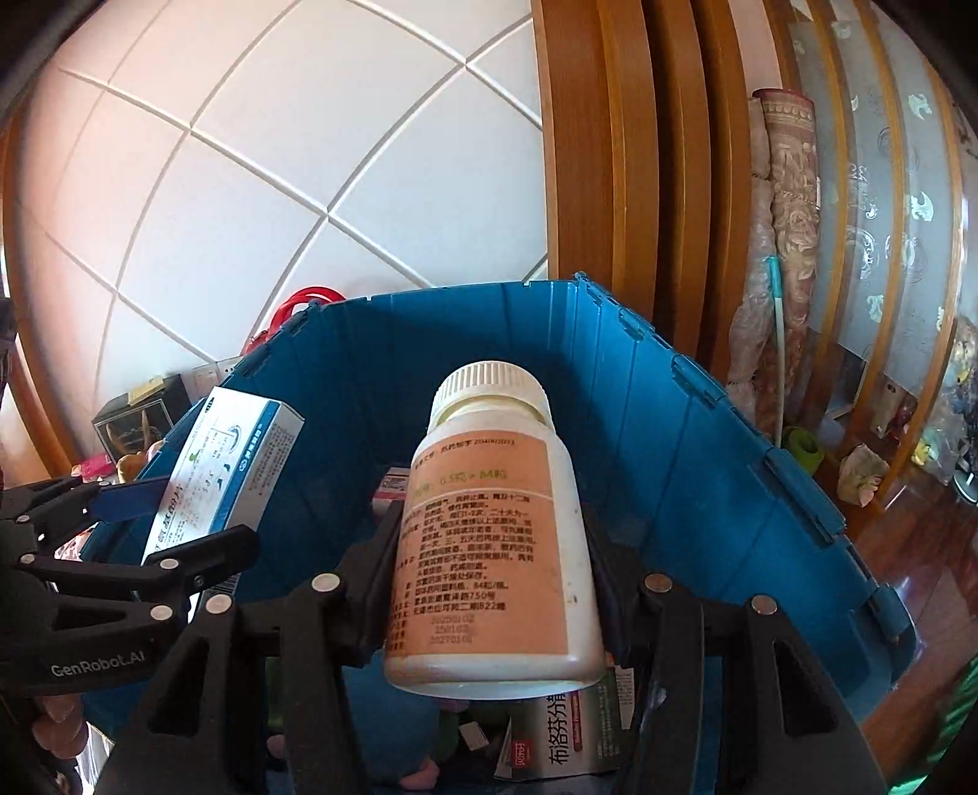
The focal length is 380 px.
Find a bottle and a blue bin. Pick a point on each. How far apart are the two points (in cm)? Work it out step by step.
Bottle: pixel (494, 605), depth: about 6.6 cm
Blue bin: pixel (718, 509), depth: about 19.0 cm
Difference across the image: about 13.9 cm
Depth difference = 19.0 - 6.6 = 12.4 cm
Distance = sqrt(difference across the image^2 + depth difference^2) = sqrt(13.9^2 + 12.4^2) = 18.6 cm
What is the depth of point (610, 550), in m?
0.086
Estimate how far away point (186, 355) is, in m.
0.659
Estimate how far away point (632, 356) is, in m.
0.315
